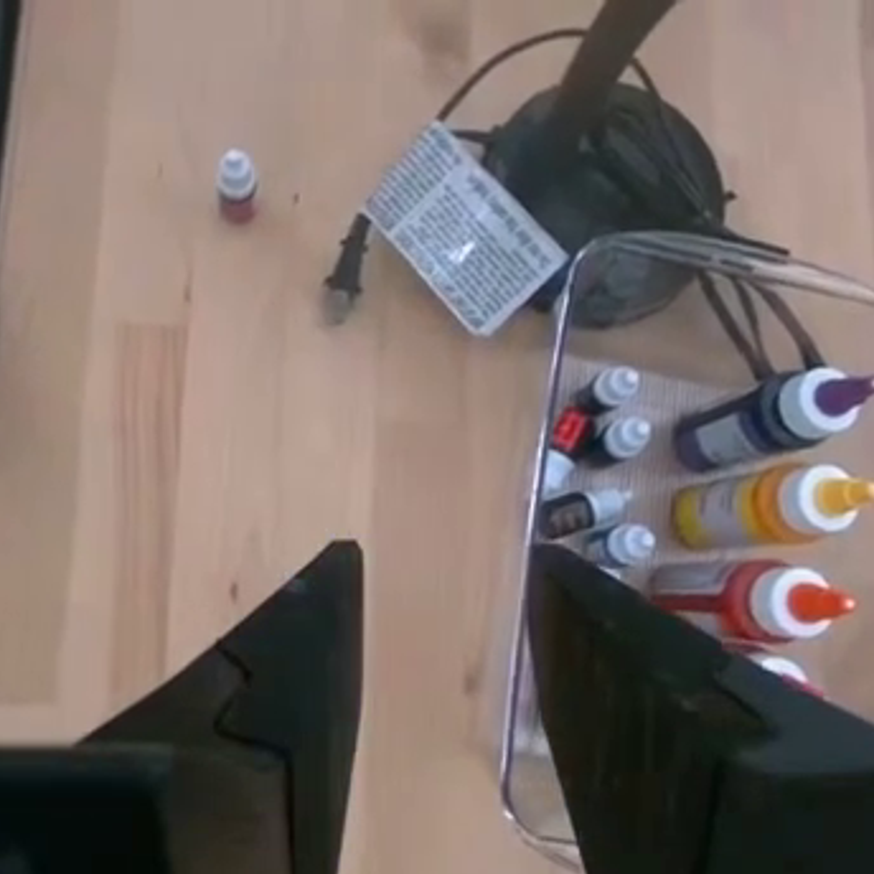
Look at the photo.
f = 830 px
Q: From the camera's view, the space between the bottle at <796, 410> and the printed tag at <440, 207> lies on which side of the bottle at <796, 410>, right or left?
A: left
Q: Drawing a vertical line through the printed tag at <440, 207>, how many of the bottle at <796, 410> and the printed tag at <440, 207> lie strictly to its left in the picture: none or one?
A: none
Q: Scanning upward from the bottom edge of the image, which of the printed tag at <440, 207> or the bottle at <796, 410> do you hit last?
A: the printed tag
